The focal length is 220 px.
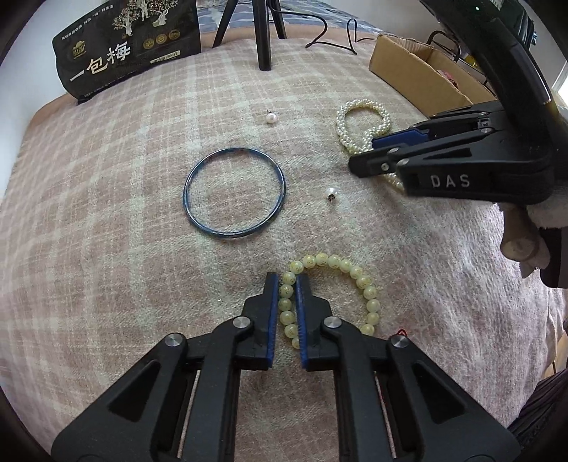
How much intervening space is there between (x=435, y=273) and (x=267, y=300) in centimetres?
11.6

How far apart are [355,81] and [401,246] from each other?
7.96 inches

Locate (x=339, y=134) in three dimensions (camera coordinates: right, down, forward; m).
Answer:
(0.044, -0.073, 0.165)

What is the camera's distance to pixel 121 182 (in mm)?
132

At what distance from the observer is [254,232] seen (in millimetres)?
126

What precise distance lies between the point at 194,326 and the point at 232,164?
107mm

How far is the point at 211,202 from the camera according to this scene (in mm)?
133

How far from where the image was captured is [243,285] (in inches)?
4.47

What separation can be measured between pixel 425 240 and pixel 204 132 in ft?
0.613

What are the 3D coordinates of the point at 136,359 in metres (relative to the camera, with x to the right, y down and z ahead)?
(-0.087, 0.078, 0.087)

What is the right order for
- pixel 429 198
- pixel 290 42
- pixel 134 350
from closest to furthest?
pixel 134 350 < pixel 429 198 < pixel 290 42

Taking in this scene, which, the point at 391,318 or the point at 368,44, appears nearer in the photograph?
the point at 391,318

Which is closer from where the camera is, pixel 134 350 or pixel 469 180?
pixel 469 180

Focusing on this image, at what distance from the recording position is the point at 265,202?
0.444 feet

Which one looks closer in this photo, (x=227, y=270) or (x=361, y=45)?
(x=227, y=270)

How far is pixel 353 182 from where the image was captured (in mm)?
146

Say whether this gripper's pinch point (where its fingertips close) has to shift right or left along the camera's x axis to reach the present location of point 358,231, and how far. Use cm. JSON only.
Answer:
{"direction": "right", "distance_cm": 4.6}

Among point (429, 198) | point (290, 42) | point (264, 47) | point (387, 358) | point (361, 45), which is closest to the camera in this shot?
point (387, 358)

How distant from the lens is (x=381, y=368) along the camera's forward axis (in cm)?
6.2

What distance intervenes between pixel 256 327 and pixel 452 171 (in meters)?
0.101

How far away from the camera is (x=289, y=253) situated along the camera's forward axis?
0.403 feet

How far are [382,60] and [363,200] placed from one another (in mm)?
221

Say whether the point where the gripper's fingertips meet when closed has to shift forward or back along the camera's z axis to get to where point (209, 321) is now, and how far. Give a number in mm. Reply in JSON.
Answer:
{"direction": "back", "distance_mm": 27}

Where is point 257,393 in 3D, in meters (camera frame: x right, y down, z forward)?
(-0.014, 0.089, 0.089)

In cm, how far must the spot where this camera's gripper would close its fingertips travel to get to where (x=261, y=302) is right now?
3.9

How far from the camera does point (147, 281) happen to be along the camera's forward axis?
10.8 cm

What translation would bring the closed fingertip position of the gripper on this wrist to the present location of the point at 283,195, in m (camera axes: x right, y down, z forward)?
(-0.001, -0.053, 0.006)
